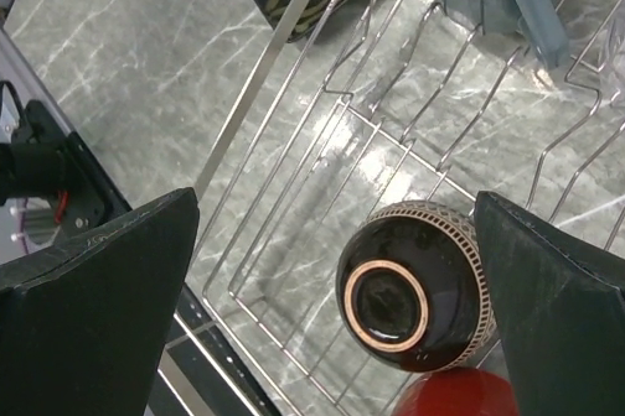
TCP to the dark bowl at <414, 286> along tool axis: 3.2 cm
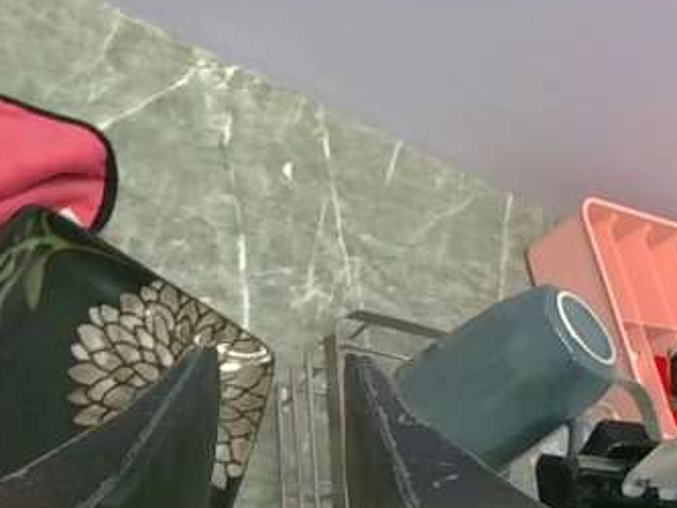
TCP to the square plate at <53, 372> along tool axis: 16.5 cm
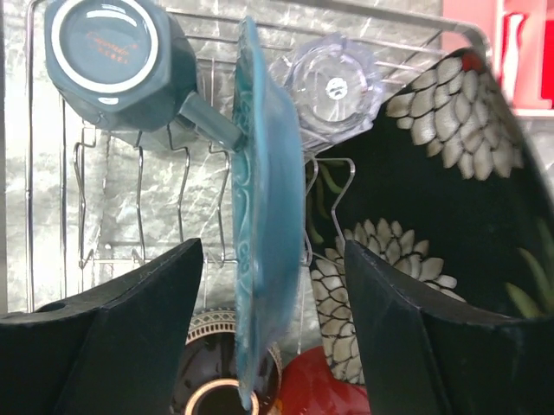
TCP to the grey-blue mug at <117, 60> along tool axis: 7.3 cm
